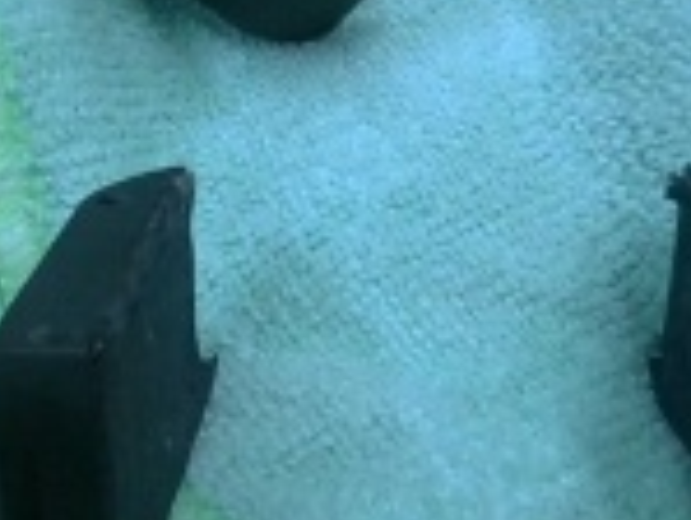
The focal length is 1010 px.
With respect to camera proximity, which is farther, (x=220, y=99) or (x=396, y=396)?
(x=220, y=99)

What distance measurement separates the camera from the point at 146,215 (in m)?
0.082

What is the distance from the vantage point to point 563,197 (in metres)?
0.100

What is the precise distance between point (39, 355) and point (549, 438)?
0.147 feet

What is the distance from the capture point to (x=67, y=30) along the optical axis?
0.373 ft

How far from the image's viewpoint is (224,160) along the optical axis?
0.106 meters

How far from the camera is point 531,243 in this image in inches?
3.85

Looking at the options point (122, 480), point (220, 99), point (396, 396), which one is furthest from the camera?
point (220, 99)

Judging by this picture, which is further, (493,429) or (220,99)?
(220,99)

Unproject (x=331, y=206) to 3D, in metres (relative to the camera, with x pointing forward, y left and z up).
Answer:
(0.101, 0.001, 0.005)

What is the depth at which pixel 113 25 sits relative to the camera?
0.407 feet

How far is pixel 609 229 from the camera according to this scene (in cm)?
9.8

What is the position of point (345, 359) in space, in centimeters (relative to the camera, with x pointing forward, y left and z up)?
(9.3, 0.0, -0.9)

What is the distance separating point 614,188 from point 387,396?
0.031 m

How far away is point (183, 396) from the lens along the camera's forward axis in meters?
0.083

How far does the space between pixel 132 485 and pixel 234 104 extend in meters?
0.059

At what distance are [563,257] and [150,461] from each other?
0.044 m

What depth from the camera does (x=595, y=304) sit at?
0.095 meters

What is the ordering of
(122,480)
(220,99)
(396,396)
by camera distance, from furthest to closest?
1. (220,99)
2. (396,396)
3. (122,480)

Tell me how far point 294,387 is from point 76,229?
0.024 m

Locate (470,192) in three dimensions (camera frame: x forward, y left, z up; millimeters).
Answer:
(101, -13, 7)

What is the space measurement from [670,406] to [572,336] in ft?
0.034
